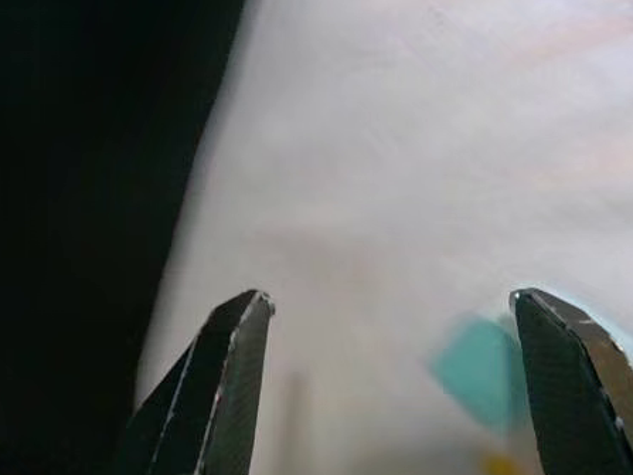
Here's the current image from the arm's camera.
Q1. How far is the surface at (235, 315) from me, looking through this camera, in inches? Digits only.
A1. 3.8

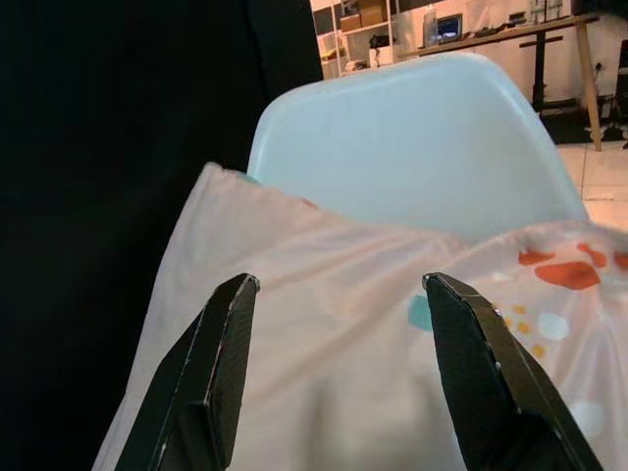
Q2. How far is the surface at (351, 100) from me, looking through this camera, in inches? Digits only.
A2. 19.2

